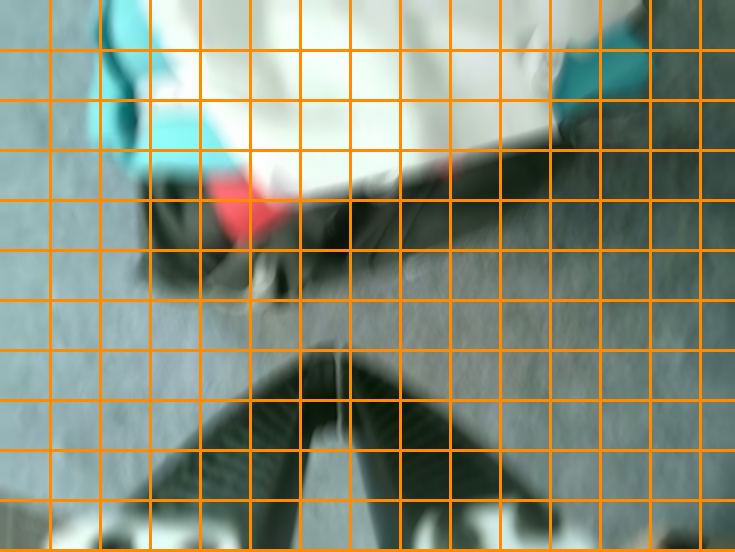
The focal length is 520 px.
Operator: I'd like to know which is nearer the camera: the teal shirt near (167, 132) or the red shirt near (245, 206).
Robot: red shirt
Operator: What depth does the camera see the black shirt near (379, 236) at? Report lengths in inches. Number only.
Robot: 8.3
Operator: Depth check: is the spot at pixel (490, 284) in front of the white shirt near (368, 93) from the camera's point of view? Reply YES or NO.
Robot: NO.
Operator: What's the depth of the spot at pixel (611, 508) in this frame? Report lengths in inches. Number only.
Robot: 8.6
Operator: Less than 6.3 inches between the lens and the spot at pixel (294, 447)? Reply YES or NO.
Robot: YES.
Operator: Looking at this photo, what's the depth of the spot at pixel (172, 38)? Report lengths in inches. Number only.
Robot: 4.1
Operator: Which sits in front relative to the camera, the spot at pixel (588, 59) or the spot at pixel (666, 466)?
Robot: spot at pixel (588, 59)
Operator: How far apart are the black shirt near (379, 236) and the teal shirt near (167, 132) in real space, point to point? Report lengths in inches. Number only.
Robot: 3.5
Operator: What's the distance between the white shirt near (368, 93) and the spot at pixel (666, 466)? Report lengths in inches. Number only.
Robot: 7.5
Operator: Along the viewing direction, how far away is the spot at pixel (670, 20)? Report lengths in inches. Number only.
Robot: 7.6
